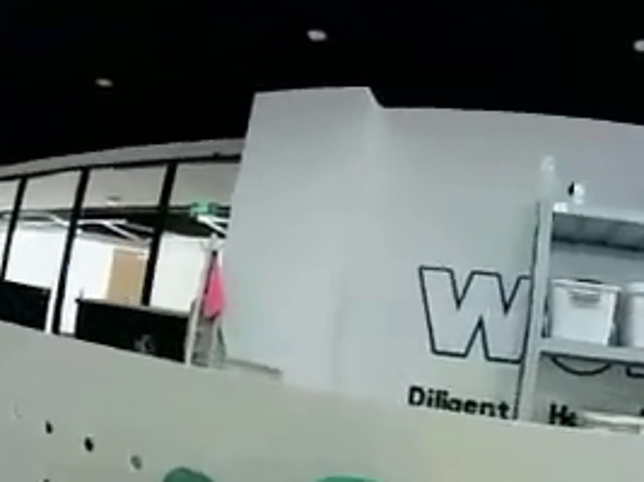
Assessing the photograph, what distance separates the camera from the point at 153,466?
0.513ft

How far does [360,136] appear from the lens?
2.842 meters

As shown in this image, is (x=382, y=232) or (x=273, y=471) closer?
(x=273, y=471)

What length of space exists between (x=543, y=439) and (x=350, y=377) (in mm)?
2551

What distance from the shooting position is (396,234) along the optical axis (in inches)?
106.37

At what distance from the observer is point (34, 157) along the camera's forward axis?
436.4cm

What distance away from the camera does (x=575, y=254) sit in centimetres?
231.3

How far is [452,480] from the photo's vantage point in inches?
4.84

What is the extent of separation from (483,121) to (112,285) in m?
3.055

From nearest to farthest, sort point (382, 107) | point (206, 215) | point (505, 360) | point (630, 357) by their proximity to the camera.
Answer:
point (630, 357) < point (505, 360) < point (382, 107) < point (206, 215)

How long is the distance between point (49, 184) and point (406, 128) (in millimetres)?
3425

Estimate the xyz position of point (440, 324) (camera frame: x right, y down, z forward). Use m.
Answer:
(0.601, 0.416, 2.516)

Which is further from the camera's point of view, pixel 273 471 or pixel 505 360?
pixel 505 360

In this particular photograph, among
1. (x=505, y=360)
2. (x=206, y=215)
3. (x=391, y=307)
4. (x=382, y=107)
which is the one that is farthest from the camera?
(x=206, y=215)

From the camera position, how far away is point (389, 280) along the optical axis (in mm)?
2650

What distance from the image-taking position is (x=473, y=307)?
248.5 centimetres

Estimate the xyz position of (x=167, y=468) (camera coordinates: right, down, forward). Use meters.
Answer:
(-0.053, 0.075, 0.154)

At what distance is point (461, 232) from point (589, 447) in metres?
2.575

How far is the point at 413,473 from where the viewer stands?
5.00 inches

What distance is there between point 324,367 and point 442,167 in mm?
1252

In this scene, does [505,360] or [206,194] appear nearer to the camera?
[505,360]

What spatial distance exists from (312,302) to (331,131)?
99.0 centimetres

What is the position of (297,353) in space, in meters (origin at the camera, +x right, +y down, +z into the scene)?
(-0.127, 0.585, 2.622)
